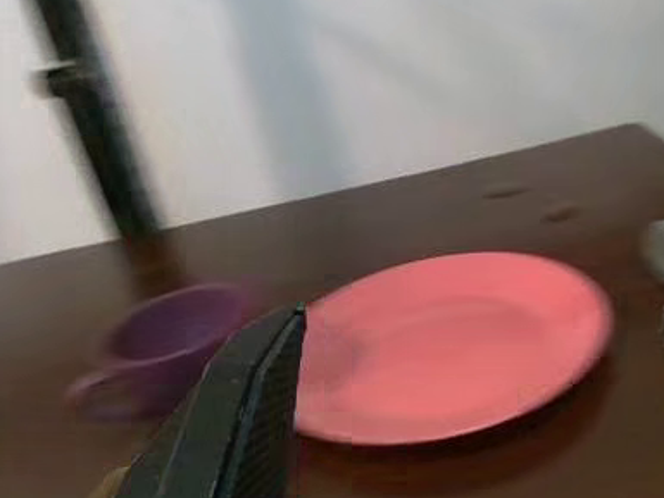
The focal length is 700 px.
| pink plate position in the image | (x=451, y=340) |
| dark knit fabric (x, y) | No dark knit fabric visible |
